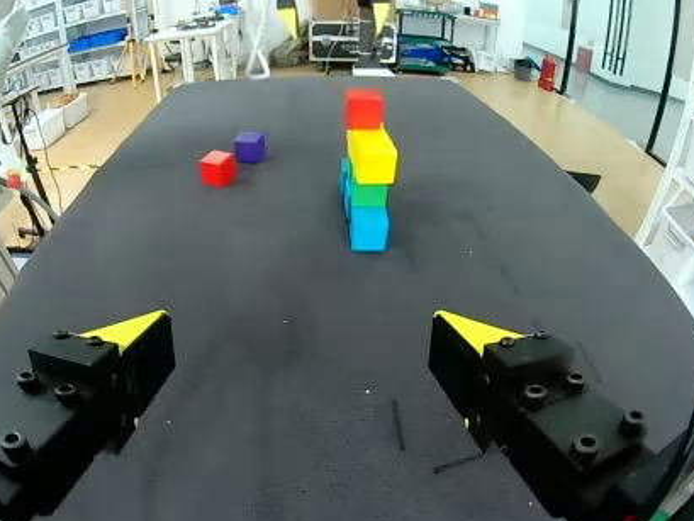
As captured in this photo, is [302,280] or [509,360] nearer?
[509,360]

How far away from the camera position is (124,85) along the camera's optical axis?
10.703 ft

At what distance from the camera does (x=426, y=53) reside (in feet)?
12.153

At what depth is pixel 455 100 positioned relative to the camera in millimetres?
662

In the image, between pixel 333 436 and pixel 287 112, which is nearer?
pixel 333 436

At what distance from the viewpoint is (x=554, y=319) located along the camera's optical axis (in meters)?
0.263

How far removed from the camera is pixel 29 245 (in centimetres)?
126.4

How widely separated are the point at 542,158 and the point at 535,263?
0.857 feet

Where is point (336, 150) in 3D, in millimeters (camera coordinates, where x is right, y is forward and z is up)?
(-13, 466, 148)

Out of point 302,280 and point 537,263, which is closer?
point 302,280

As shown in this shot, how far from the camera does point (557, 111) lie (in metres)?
3.119

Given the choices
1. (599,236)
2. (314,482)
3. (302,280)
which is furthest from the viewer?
(599,236)

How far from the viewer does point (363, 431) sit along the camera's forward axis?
0.656ft

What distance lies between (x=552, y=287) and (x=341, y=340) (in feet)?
0.639

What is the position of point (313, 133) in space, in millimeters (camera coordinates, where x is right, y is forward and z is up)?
(-49, 504, 187)

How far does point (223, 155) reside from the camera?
382 millimetres

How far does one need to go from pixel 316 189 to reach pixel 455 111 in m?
0.380

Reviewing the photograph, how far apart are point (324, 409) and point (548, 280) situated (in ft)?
0.740

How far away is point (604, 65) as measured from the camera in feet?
9.526

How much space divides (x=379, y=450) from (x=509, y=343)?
0.481 feet

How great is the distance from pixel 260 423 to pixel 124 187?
335mm

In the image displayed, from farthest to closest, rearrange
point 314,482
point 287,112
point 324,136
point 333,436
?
1. point 287,112
2. point 324,136
3. point 333,436
4. point 314,482

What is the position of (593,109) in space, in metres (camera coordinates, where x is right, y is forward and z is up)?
(3.023, 3.285, 1.607)
